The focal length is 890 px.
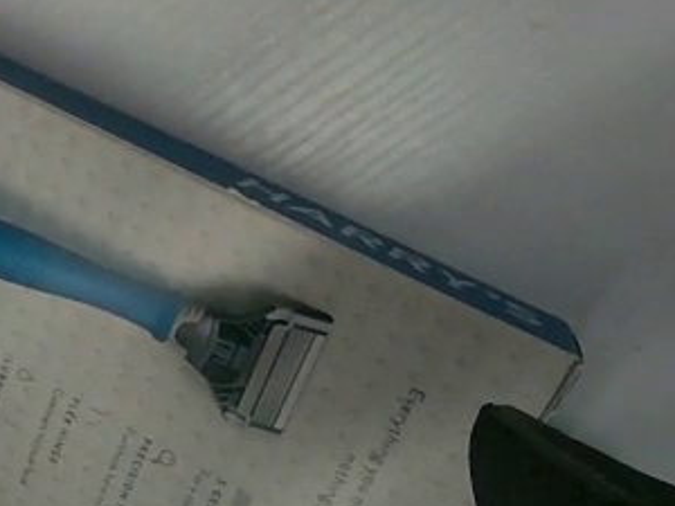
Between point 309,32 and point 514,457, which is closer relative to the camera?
point 514,457

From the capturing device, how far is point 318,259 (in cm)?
18.5

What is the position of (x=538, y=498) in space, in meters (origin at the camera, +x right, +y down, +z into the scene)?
(0.026, 0.032, 0.120)

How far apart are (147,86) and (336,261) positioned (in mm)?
78

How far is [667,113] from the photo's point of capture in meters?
0.20

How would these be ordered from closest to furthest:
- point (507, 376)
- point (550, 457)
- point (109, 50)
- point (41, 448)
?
point (550, 457)
point (507, 376)
point (41, 448)
point (109, 50)

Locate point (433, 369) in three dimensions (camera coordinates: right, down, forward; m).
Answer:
(0.019, 0.024, 0.184)

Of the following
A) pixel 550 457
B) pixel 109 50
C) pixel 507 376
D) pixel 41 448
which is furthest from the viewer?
pixel 109 50

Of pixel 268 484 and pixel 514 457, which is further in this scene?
pixel 268 484

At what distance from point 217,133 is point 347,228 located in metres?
0.04

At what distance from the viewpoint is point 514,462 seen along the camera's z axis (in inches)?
5.12

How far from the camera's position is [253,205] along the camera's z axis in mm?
186

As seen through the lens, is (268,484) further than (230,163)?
No

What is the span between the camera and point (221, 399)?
0.633 feet

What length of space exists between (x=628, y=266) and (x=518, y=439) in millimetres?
94

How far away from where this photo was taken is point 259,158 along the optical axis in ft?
0.73

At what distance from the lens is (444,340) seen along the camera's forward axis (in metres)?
0.18

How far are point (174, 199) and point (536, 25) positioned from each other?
0.09 metres

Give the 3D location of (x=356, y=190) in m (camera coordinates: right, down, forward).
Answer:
(0.004, -0.015, 0.219)

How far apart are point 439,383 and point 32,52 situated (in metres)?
0.14

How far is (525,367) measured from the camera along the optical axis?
181 millimetres

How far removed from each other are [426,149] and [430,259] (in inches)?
1.02

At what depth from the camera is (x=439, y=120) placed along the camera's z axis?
8.39 inches
